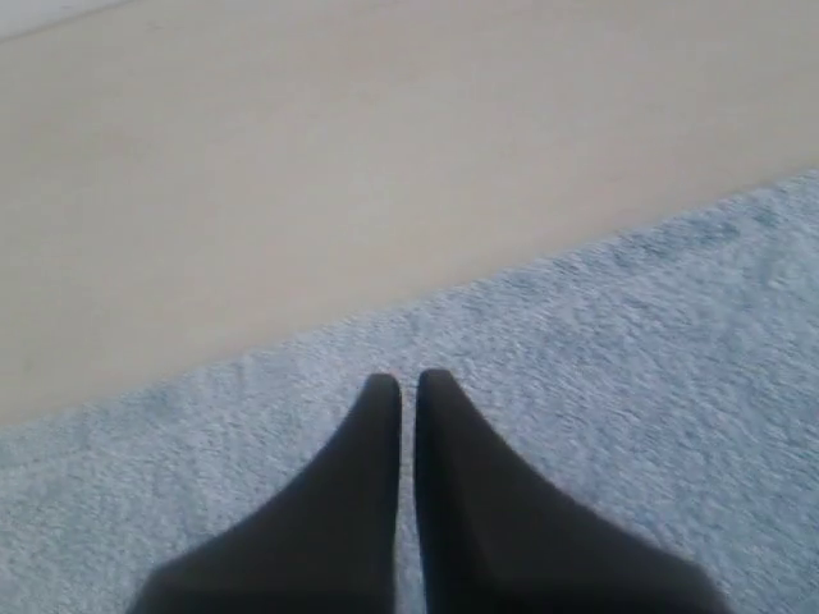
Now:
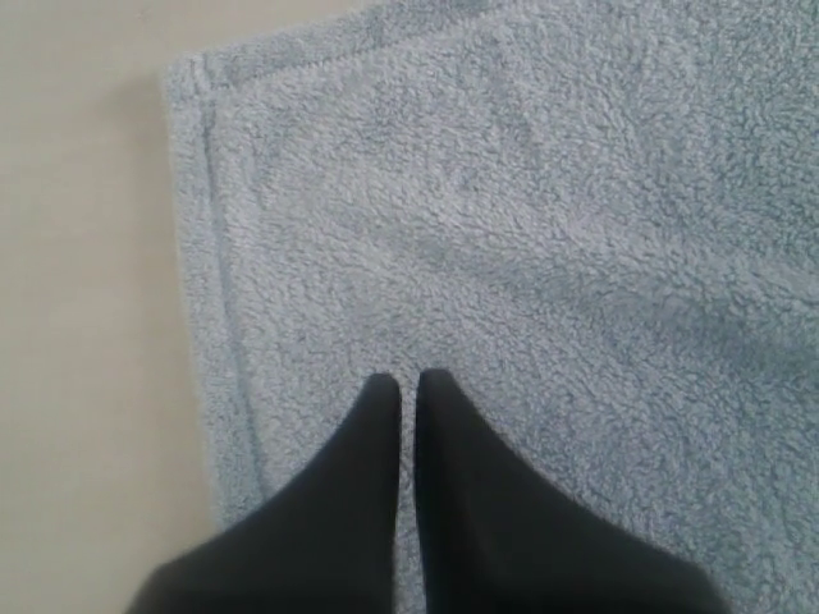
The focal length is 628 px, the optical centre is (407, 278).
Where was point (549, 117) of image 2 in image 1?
hidden
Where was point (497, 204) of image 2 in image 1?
hidden
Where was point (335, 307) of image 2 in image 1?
out of view
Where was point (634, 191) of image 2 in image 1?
hidden
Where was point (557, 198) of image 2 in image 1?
hidden
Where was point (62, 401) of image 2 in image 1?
out of view
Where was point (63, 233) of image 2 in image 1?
out of view
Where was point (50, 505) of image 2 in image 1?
out of view
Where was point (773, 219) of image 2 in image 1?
hidden
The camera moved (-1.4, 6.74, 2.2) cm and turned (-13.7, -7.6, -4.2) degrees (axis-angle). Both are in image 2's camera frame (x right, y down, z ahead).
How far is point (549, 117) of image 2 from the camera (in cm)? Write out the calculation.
Same point in image 1: hidden, so can't triangulate
Depth by eye ≈ 21.0 cm
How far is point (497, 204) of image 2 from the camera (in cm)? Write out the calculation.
Same point in image 1: hidden, so can't triangulate
Depth by eye ≈ 20.9 cm
